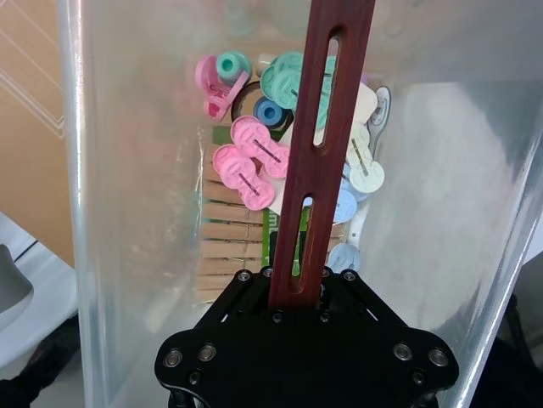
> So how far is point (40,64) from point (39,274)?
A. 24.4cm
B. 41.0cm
B.
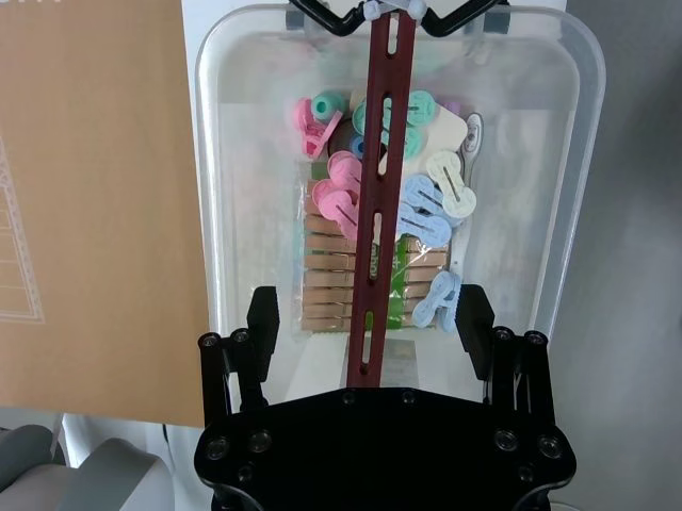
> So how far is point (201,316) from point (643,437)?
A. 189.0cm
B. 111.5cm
B.
